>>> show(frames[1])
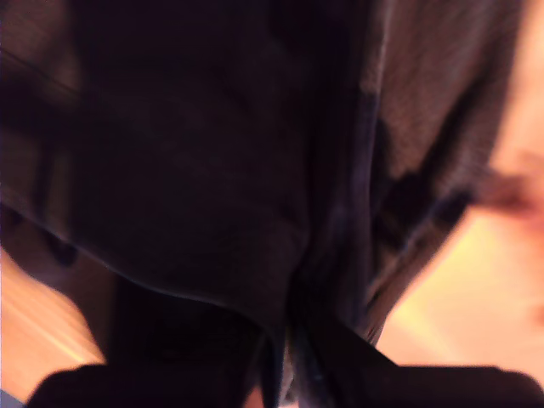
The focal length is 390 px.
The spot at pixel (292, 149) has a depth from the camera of 0.137 m.
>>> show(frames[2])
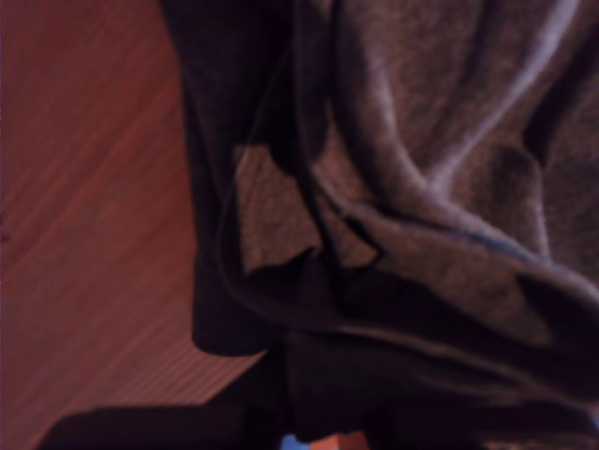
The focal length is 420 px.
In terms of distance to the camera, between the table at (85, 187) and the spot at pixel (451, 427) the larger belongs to the table at (85, 187).
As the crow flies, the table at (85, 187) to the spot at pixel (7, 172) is 0.019 m.
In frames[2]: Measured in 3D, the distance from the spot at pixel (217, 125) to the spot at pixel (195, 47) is 0.018 m.
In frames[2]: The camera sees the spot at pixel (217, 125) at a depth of 0.104 m.
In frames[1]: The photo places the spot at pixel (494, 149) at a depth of 0.129 m.
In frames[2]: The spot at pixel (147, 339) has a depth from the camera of 0.143 m.
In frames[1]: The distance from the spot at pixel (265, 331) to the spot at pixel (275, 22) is 0.091 m.
